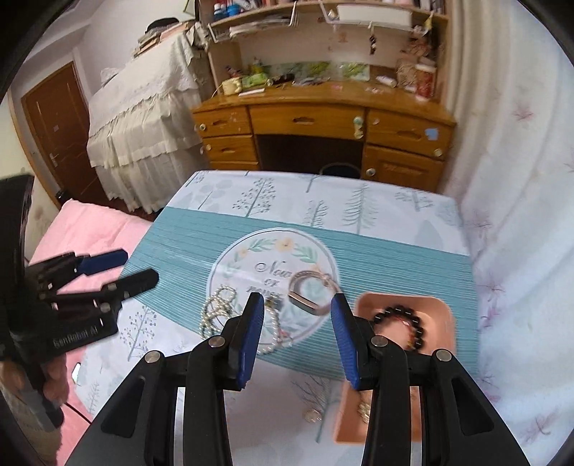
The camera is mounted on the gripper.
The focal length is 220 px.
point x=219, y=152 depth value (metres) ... 1.051
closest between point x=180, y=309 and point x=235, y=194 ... point x=180, y=309
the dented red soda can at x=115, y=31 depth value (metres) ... not found
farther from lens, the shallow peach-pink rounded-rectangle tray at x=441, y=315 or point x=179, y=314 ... point x=179, y=314
